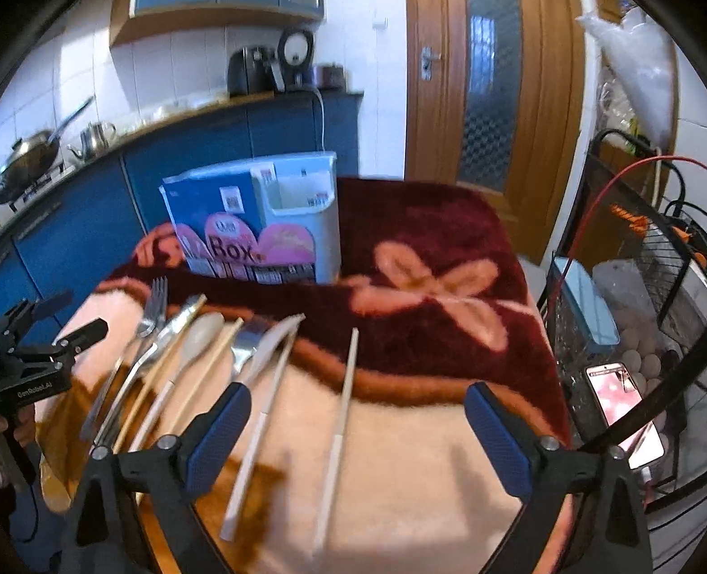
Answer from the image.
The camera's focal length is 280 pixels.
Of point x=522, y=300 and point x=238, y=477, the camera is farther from point x=522, y=300.
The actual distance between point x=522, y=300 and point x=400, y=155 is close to 138 cm.
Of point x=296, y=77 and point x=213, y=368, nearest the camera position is point x=213, y=368.
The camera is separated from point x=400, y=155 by 141 cm.
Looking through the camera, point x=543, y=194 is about 109 cm away.
